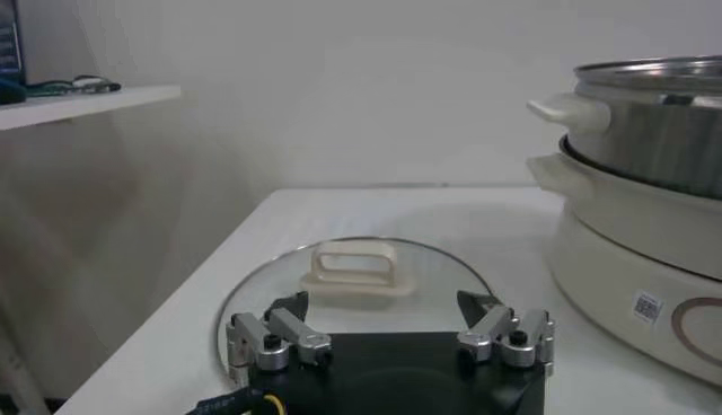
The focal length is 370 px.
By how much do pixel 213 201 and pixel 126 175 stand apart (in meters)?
0.197

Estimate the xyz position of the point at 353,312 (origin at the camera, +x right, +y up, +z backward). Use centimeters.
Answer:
(-1.1, -10.3, -37.6)

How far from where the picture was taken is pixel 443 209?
604mm

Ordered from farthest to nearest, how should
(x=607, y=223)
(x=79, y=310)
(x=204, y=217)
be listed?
(x=79, y=310) > (x=204, y=217) > (x=607, y=223)

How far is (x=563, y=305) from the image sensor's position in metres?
0.368

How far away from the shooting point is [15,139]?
0.786m

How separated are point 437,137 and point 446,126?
2.4 cm

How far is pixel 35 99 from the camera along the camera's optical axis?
45.4cm

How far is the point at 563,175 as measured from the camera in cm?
32.5

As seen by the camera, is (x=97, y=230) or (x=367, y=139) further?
(x=97, y=230)

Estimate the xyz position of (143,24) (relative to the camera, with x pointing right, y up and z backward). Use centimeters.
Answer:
(-40.0, 33.8, -66.4)

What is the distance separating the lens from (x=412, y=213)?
0.597 m

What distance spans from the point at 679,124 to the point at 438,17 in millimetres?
452

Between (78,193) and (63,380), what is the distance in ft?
2.132

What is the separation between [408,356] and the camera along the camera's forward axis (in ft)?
0.508

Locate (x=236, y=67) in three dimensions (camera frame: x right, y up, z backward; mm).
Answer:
(-233, 261, -670)

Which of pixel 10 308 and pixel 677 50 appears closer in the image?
pixel 677 50

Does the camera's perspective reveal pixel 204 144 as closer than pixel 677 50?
No

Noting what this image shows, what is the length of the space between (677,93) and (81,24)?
0.889 metres

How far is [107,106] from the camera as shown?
455 millimetres

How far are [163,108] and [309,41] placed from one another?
0.323 meters

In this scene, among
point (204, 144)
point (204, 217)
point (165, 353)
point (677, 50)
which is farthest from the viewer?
point (204, 217)

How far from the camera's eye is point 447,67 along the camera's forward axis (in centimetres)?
62.4
